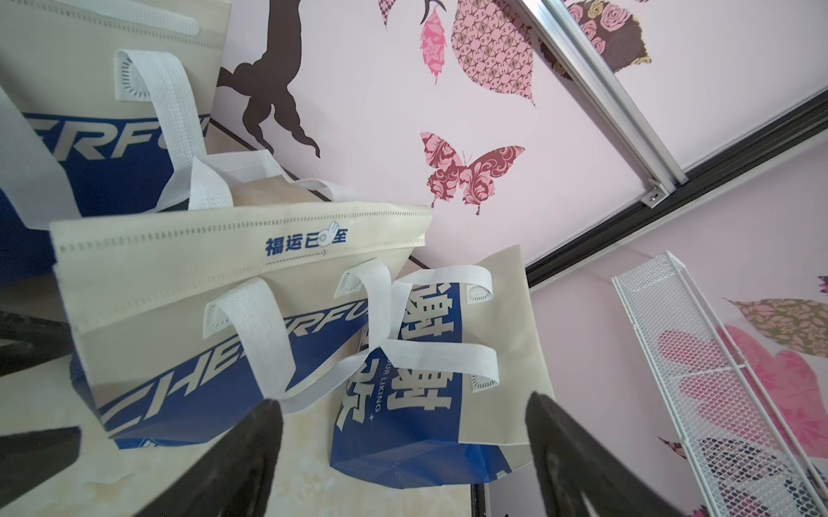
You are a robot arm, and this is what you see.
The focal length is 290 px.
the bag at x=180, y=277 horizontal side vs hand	Left.
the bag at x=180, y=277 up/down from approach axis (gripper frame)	2.0 cm up.
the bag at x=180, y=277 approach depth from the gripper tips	4.5 cm.
